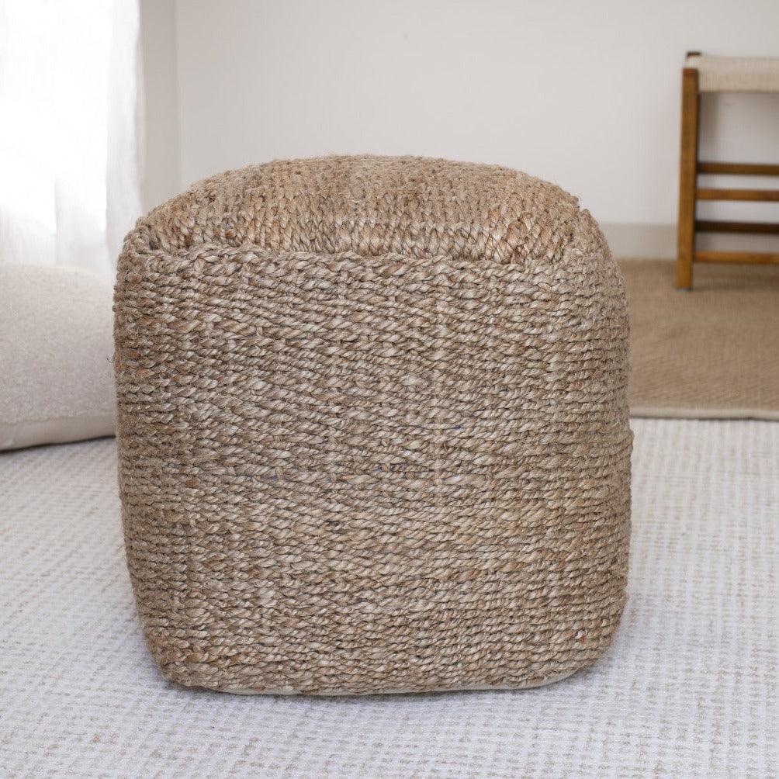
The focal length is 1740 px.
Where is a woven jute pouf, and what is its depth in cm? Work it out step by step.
Pixel: (372, 429)
Edges: (313, 160), (430, 687)
Size in pixels = √((430 − 313)² + (687 − 160)²) = 540 px
Actual size ≈ 47.3 cm
Depth = focal length × actual size ÷ size in pixels = 1740 × 47.3 ÷ 540 = 152.4 cm
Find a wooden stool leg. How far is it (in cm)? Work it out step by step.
Pixel: (687, 178)
Edges: (684, 287), (690, 67)
Size in pixels = √((690 − 684)² + (287 − 67)²) = 220 px
Actual size ≈ 41.7 cm
Depth = focal length × actual size ÷ size in pixels = 1740 × 41.7 ÷ 220 = 329.8 cm
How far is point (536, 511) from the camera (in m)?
1.547
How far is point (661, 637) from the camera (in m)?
1.722
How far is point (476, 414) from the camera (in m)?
1.513
